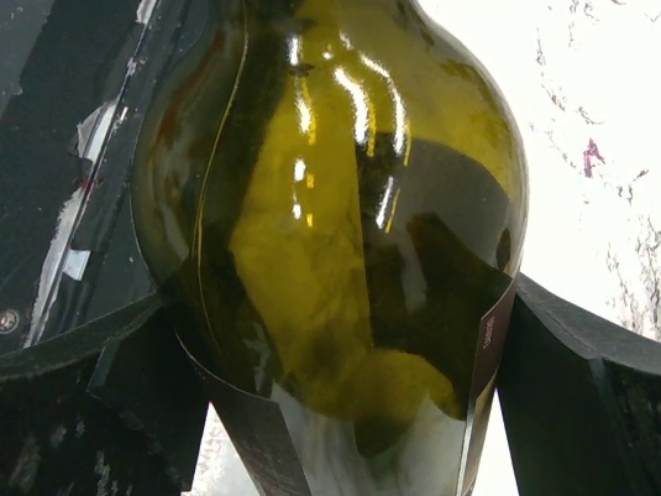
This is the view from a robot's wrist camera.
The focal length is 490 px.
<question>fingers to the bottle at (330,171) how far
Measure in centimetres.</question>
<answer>8.1 centimetres</answer>
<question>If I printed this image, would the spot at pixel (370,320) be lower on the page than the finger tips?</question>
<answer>yes</answer>
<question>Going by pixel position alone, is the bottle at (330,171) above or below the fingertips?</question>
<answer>above</answer>
